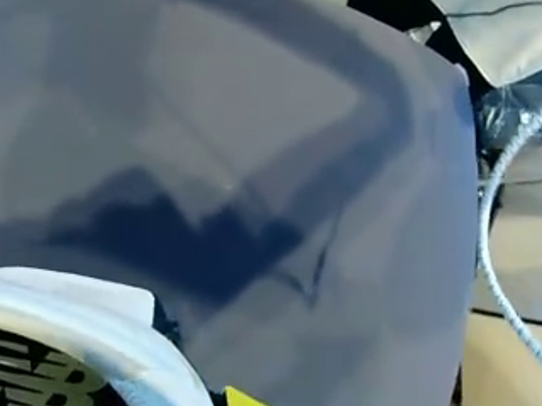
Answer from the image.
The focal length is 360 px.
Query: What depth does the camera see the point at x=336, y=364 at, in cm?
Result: 44.5cm
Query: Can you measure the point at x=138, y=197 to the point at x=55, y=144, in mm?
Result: 110mm
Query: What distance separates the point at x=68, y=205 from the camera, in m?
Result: 0.331m
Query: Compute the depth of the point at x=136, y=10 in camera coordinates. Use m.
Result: 0.382m
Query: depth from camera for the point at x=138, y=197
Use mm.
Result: 363mm
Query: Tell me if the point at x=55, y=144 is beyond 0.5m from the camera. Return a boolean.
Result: False
